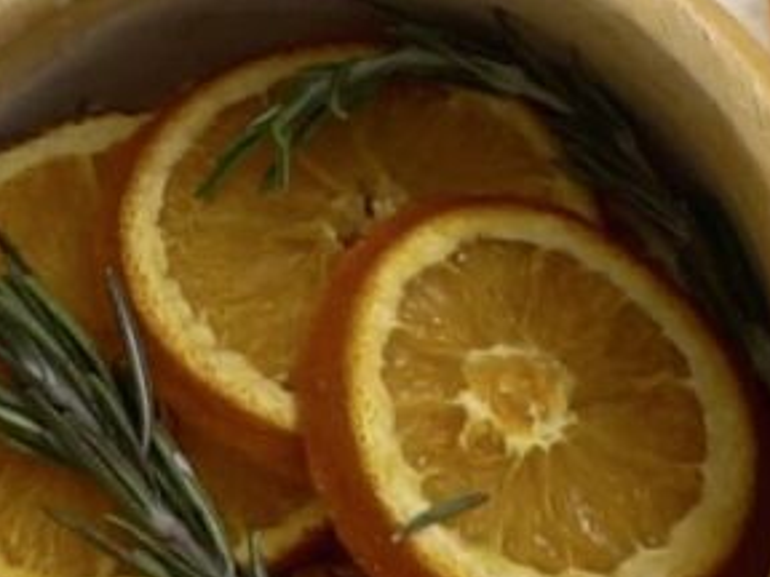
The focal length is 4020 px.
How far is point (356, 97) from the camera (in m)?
0.533
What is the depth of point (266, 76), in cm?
53.2
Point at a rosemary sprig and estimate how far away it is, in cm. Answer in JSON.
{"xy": [584, 148], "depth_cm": 53.2}
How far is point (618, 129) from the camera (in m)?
0.532
